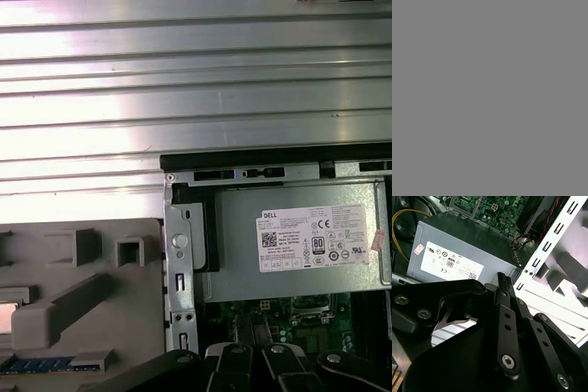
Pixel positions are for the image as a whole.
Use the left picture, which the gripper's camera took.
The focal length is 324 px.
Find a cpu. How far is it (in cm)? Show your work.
Pixel: (3, 316)
Edges: (3, 303), (3, 334)
Apparent span = 334 - 303 = 31 px
Physical span ≈ 3.4 cm
Distance = focal length * physical span / apparent span = 324 * 3.4 / 31 = 35.5 cm
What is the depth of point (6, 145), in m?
0.377
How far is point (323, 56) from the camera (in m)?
0.394
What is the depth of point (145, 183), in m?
0.380
